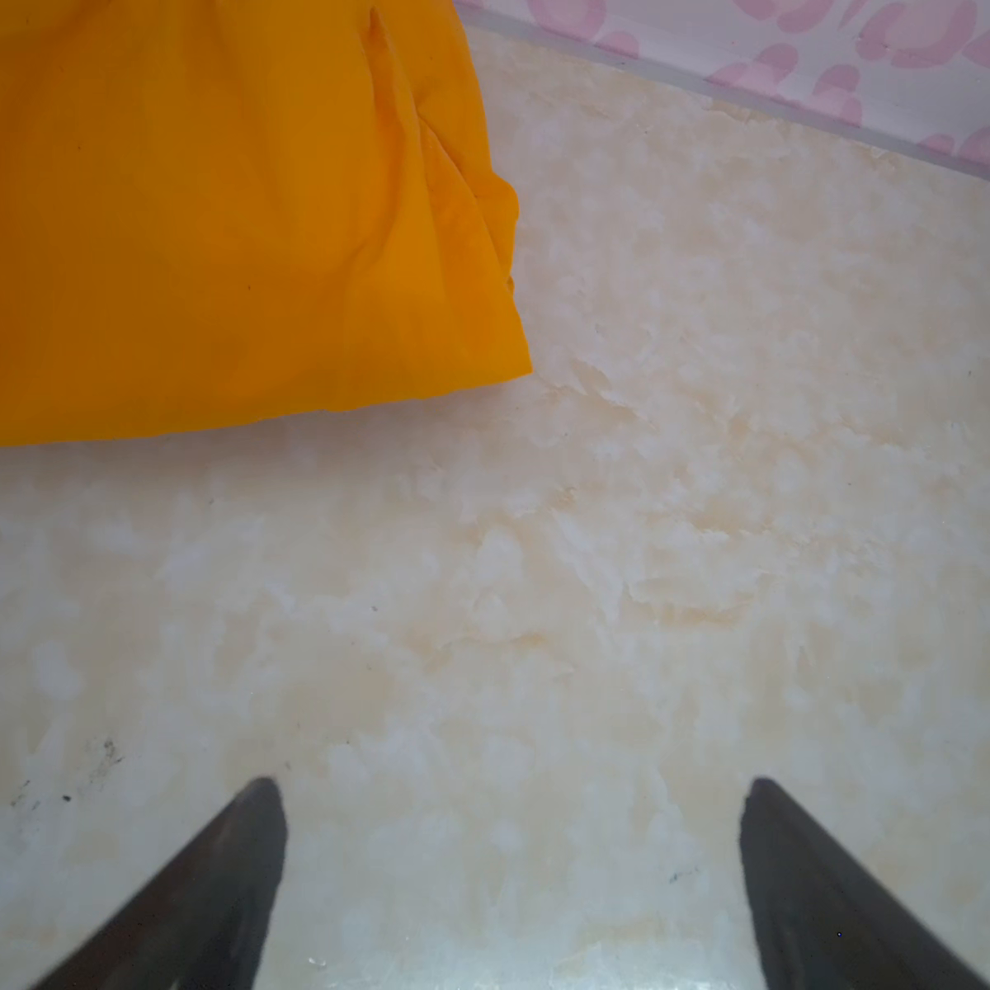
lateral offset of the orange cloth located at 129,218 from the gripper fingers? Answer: left by 5.9 inches
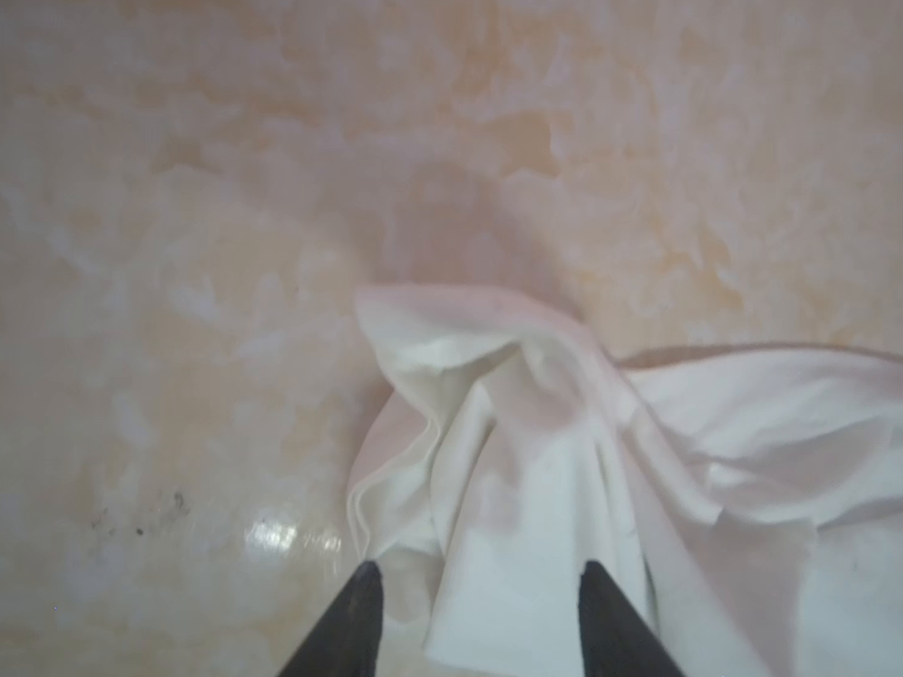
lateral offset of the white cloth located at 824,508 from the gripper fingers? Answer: right by 7.8 inches
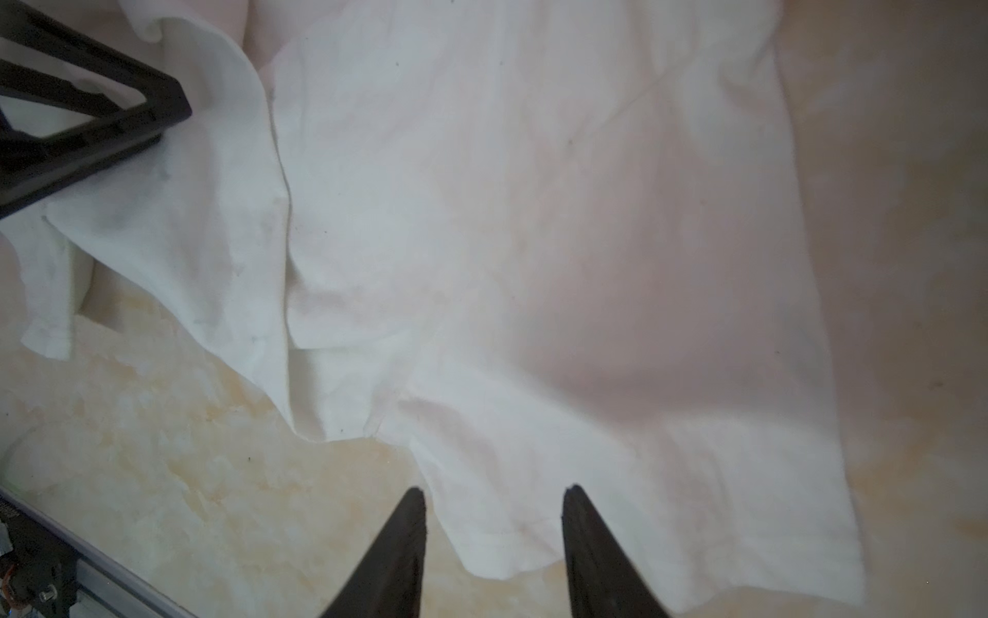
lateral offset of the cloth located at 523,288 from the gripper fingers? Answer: right by 0.6 inches
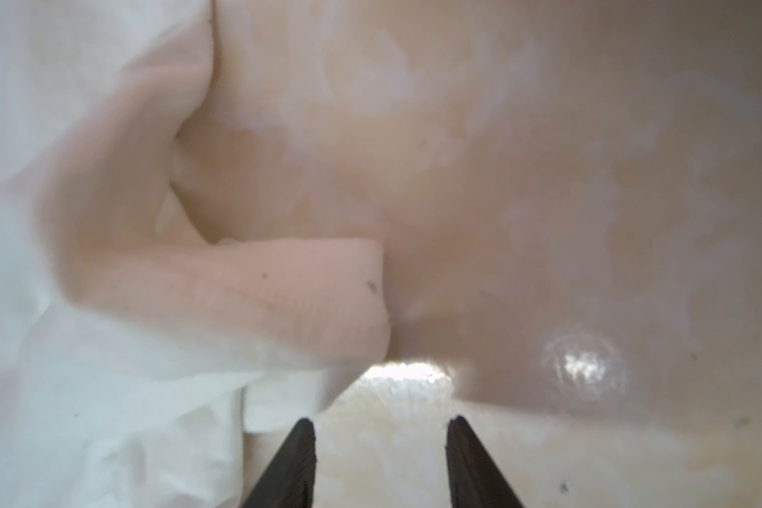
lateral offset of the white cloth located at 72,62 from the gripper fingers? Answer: left by 3.9 inches
